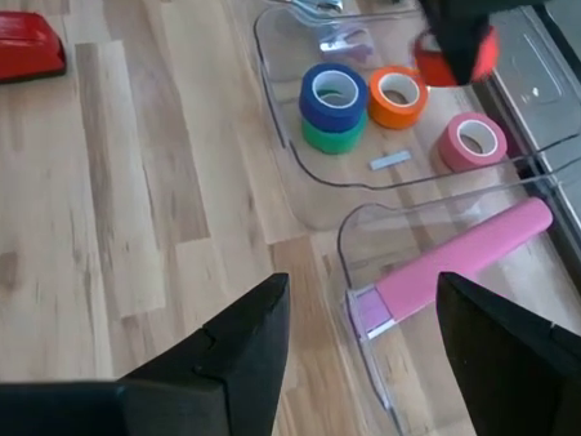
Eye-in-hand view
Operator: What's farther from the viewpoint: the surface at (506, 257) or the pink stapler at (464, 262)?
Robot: the surface at (506, 257)
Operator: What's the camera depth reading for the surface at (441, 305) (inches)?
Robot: around 3.9 inches
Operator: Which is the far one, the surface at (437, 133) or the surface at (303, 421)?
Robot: the surface at (437, 133)
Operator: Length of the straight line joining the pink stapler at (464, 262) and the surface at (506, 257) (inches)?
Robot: around 4.5 inches
